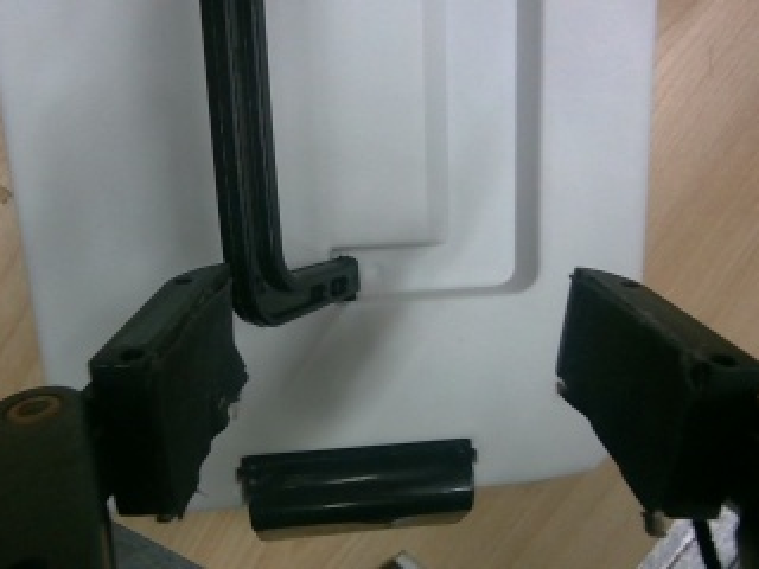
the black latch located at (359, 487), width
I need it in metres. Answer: Somewhere near 0.024 metres.
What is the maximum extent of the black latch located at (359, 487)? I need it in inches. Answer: Around 2.7 inches, longest side.
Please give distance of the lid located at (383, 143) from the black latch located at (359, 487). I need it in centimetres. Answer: Roughly 9.9 centimetres.
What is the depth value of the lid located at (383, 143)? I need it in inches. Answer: Roughly 5.6 inches.
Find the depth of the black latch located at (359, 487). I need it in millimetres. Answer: 150 millimetres.
